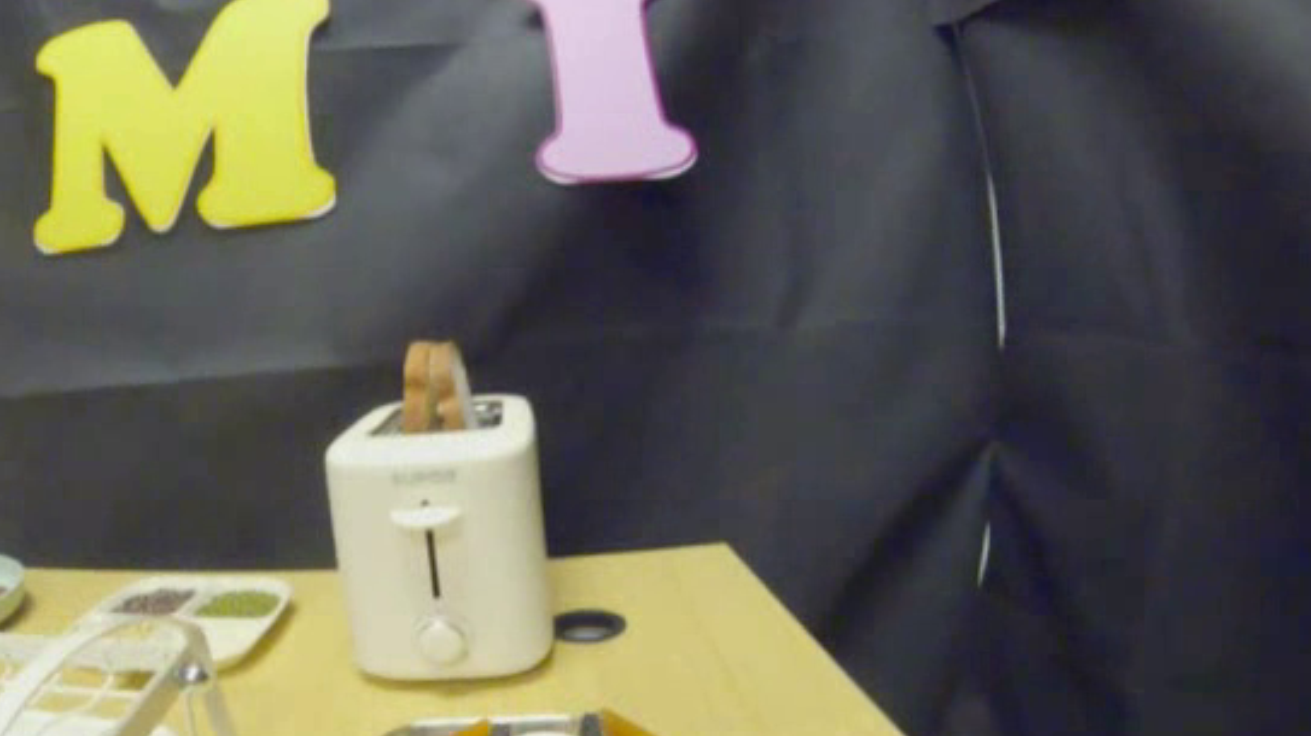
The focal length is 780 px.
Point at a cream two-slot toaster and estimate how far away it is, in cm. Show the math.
Pixel: (435, 491)
Endpoints: (338, 550), (543, 530)
Span in the image = sqrt((543 - 338)**2 + (550 - 530)**2) = 206 px
Real span ~ 12.0 cm
Distance from the camera = focal length * real span / span in the image = 780 * 12.0 / 206 = 45.4 cm
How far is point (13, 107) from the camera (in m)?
0.645
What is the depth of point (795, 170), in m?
0.754
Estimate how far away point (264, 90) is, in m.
0.688
